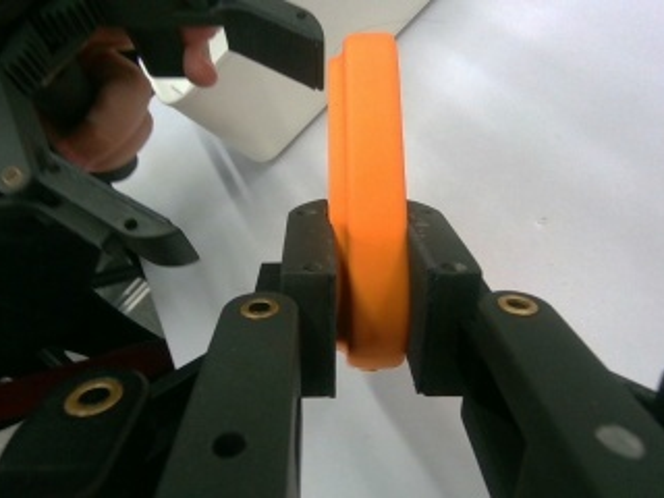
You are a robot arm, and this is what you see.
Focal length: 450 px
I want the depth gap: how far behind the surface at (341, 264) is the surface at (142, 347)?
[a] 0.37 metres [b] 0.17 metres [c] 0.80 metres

[a] 0.37 metres

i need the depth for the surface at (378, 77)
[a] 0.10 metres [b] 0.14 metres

[a] 0.10 metres

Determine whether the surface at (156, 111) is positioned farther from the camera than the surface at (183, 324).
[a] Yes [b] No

[a] Yes

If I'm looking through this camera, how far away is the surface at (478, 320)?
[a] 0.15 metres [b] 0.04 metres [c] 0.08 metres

[c] 0.08 metres

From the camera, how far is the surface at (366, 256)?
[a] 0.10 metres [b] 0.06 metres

[a] 0.10 metres

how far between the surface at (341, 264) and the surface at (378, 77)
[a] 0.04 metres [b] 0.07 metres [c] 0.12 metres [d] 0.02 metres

[a] 0.04 metres

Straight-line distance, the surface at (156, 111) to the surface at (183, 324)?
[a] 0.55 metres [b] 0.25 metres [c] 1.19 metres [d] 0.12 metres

[b] 0.25 metres

